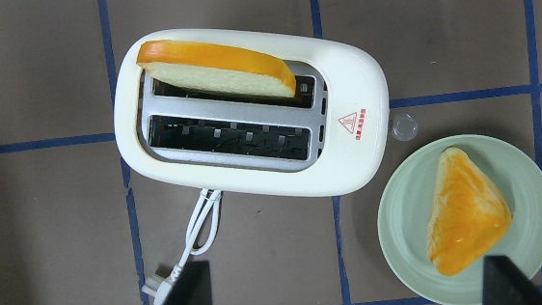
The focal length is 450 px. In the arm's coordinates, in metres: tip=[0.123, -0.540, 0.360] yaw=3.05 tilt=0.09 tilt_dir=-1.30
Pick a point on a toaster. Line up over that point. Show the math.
Toaster: pixel (315, 143)
Going straight down, the gripper lands at: (334, 170)
Error right in the image ≈ -0.015 m
Error up in the image ≈ 0.022 m
Image right, in the arm's axes = (cos(yaw), sin(yaw)) = (cos(3.05), sin(3.05)) = (-0.996, 0.091)
Image up, in the arm's axes = (-sin(yaw), cos(yaw)) = (-0.091, -0.996)
Move = error right × image right + error up × image up = -0.015 × (-0.996, 0.091) + 0.022 × (-0.091, -0.996) = (0.013, -0.023) m
Target = tip + move = (0.123, -0.540) + (0.013, -0.023) = (0.136, -0.563) m
Length of the move = √(0.013² + (-0.023)²) = 0.026 m
Lined up to begin with (within 0.02 m)? 0.026 ≥ 0.02, so no
